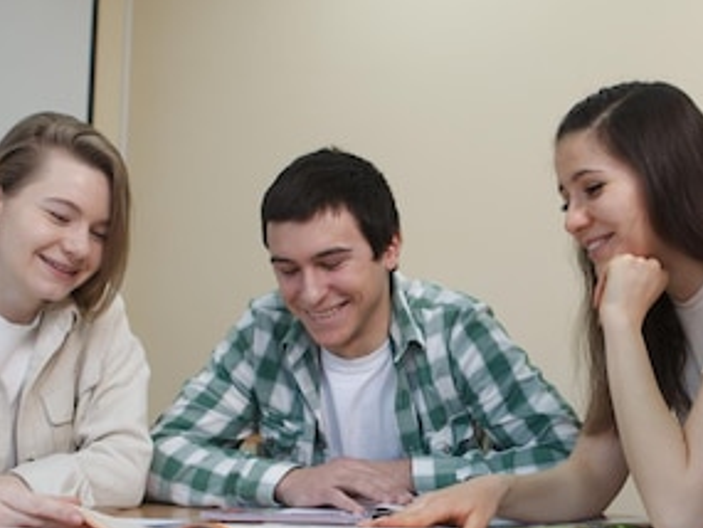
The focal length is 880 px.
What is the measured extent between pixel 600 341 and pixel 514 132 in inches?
60.9

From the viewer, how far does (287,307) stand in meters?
1.82

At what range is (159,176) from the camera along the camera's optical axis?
135 inches

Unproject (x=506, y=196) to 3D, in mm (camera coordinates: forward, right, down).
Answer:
(2726, 491, -213)

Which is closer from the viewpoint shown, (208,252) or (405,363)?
(405,363)

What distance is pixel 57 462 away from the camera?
53.5 inches

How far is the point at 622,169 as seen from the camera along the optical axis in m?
1.23

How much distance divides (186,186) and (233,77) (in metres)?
0.43

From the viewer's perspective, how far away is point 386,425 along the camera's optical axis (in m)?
1.73

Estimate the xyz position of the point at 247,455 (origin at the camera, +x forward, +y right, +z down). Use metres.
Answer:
(1.69, -0.19, 0.36)

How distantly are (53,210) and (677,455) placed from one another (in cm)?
105

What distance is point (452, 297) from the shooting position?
1.75 meters

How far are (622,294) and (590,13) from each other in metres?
1.73

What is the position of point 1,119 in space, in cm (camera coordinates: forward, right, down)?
(320, -113, -47)

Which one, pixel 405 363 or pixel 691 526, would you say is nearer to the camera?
pixel 691 526

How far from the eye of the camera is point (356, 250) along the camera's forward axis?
1.66 meters

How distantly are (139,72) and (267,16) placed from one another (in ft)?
1.88

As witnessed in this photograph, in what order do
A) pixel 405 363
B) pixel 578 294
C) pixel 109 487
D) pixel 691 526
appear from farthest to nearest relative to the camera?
pixel 578 294, pixel 405 363, pixel 109 487, pixel 691 526

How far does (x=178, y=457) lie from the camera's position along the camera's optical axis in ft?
5.24

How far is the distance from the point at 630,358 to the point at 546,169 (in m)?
1.67

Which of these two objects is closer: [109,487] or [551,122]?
[109,487]

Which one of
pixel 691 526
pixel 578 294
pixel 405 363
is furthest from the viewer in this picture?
pixel 578 294

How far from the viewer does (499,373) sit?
162 centimetres
